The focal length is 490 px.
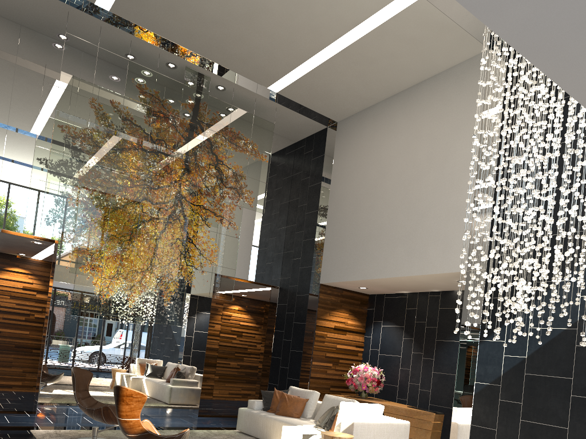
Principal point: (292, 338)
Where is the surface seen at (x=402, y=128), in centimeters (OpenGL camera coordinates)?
(178, 343, -807)

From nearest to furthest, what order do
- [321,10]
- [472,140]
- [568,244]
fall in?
1. [568,244]
2. [321,10]
3. [472,140]

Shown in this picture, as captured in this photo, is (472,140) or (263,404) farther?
(263,404)

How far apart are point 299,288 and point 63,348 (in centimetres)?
444

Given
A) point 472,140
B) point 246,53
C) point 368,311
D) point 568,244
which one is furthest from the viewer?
point 368,311

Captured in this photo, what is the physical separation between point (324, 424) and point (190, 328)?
3764 millimetres

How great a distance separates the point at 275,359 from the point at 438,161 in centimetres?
494

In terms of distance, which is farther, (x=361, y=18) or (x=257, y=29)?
(x=257, y=29)

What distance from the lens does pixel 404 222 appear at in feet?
25.6

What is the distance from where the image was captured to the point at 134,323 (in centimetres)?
871

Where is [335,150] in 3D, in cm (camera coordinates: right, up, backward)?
(82, 358, -943)

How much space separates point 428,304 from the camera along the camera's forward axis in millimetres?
8846

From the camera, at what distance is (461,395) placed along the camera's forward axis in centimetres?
662

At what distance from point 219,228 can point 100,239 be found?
203 centimetres

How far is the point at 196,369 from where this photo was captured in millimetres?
9435

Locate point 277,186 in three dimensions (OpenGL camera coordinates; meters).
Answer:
(-0.32, 3.19, -10.36)

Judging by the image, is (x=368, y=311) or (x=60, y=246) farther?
(x=368, y=311)

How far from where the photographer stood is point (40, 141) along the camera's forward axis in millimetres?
7744

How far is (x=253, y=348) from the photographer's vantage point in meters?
13.6

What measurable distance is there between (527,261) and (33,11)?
25.0 feet

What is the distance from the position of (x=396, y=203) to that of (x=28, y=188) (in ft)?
19.0

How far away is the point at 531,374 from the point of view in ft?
19.3

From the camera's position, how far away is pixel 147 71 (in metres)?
7.76
